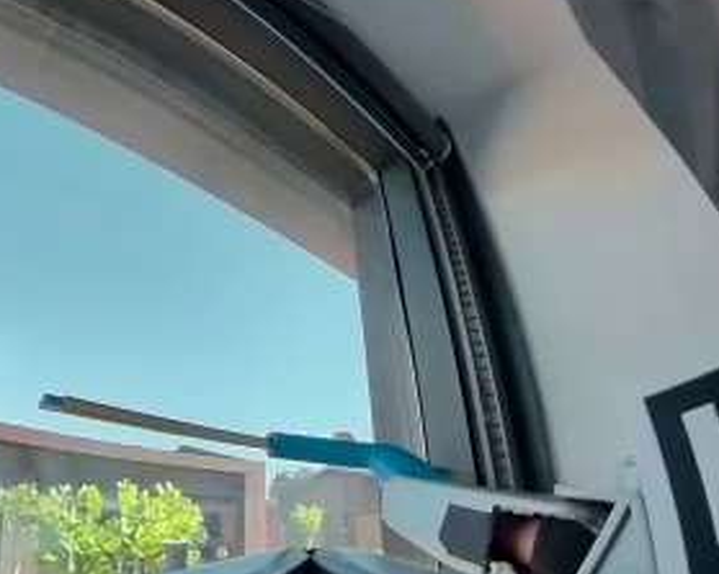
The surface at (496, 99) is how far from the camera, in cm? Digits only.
61
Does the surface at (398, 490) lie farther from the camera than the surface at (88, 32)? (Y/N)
N
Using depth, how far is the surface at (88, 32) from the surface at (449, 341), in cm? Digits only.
55
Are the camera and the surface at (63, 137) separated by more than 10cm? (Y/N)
Y
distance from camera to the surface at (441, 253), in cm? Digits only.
49
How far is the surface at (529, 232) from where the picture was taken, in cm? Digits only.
49
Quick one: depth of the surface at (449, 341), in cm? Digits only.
43
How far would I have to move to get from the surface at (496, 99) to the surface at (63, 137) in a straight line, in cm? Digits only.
60
